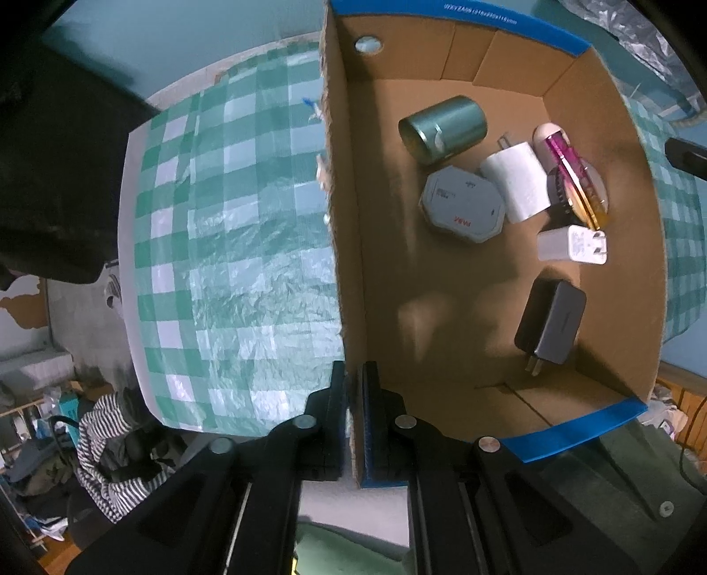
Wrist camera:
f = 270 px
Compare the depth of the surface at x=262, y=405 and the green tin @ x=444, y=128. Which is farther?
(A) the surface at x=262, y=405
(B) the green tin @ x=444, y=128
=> A
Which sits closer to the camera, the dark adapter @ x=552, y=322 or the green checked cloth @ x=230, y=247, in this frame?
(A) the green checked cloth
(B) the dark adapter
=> B
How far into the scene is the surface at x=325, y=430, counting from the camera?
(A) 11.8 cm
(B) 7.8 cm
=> B
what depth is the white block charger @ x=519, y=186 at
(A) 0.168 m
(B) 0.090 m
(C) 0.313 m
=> A
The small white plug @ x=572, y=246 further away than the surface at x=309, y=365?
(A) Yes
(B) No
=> B
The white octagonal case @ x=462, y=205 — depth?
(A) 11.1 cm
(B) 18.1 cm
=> B
